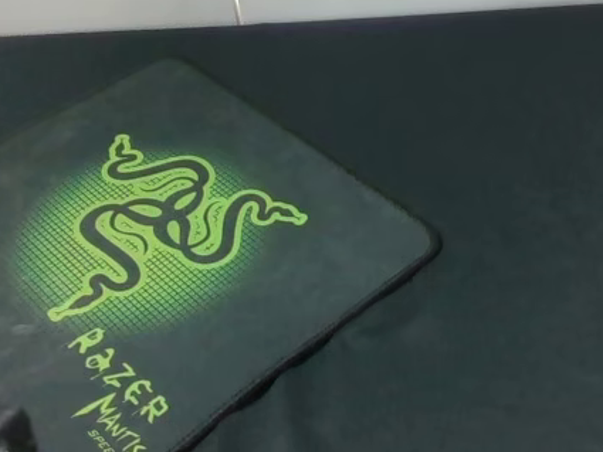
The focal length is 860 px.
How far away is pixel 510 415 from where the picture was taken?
40.9cm

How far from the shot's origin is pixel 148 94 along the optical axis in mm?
611

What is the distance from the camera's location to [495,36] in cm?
62.9

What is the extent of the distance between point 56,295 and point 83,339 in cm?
3.8

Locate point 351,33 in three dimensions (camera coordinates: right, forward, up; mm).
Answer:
(37, 647, 144)

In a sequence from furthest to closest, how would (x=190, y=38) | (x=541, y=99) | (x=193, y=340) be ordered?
(x=190, y=38) > (x=541, y=99) > (x=193, y=340)

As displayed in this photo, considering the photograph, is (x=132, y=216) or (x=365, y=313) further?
(x=132, y=216)

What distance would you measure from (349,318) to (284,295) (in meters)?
0.039

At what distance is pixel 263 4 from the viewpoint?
2.159ft

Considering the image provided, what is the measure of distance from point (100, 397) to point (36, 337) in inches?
2.24

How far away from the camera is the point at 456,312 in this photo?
45.5cm

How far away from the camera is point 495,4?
0.652 m

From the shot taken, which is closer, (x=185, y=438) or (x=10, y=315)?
(x=185, y=438)

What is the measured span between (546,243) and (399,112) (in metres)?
0.147

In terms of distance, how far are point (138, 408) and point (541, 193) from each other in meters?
0.262

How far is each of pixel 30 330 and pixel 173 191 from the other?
121 mm

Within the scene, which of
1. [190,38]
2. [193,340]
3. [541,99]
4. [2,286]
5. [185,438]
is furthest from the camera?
[190,38]

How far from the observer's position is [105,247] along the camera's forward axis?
50.9 cm

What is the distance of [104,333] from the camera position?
46.4 centimetres

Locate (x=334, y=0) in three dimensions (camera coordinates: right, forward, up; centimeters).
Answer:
(2.5, 65.3, 16.9)

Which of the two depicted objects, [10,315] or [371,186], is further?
[371,186]

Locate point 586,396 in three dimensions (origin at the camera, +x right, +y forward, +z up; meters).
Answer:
(0.138, 0.412, -0.082)

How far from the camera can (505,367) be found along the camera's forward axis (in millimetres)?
428
